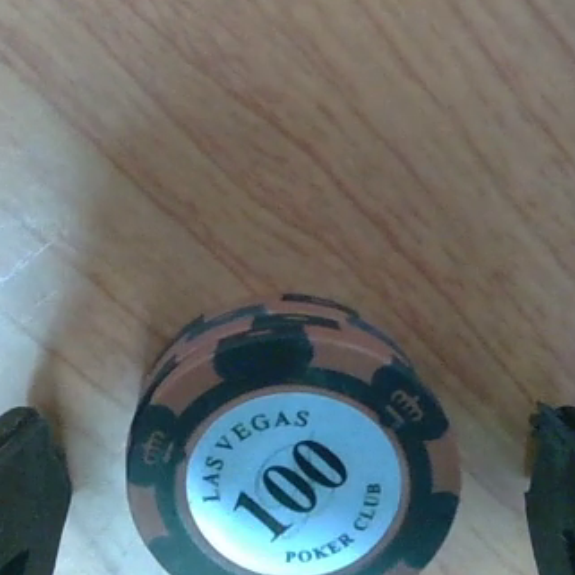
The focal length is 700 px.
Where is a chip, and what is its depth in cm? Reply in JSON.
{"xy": [296, 480], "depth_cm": 8.3}
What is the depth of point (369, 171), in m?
0.087
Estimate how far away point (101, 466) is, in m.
0.098
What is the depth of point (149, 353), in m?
0.094
